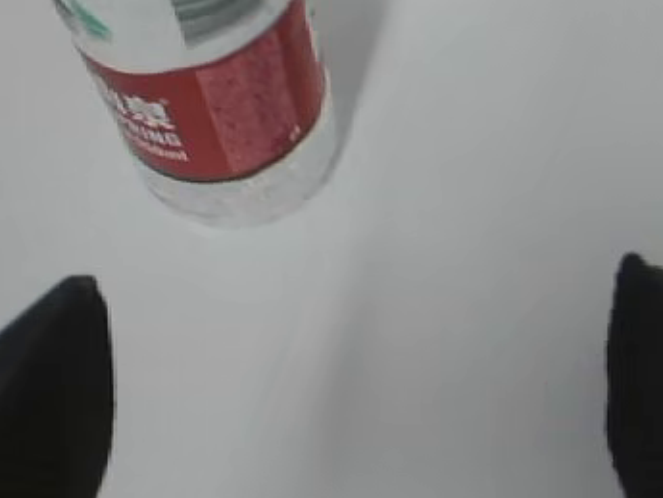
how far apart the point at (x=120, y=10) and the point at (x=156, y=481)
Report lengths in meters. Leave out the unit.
0.131
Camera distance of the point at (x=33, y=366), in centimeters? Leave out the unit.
9.7
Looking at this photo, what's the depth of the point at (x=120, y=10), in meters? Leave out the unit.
0.196
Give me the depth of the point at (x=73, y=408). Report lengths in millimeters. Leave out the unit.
106
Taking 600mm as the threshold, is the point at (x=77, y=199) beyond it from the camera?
no
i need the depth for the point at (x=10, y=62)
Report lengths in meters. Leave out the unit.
0.337
